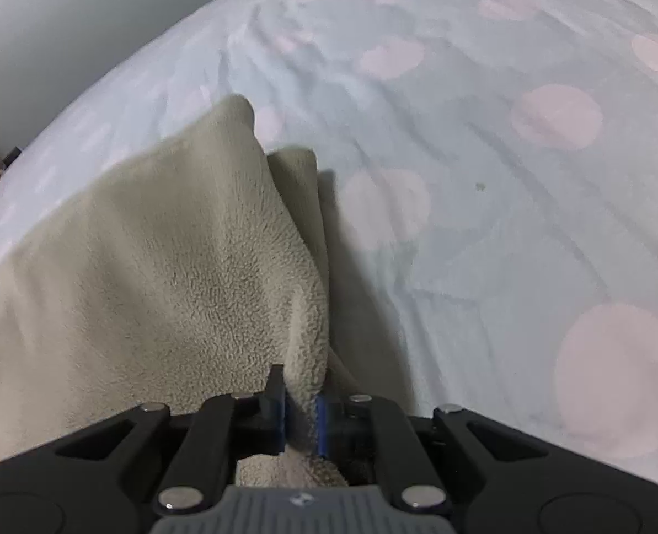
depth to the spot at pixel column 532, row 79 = 265 mm.
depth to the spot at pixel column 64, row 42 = 1381 mm.
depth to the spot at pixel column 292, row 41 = 456 mm.
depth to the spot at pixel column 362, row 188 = 274 mm.
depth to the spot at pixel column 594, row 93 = 233 mm.
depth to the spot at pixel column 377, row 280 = 230 mm.
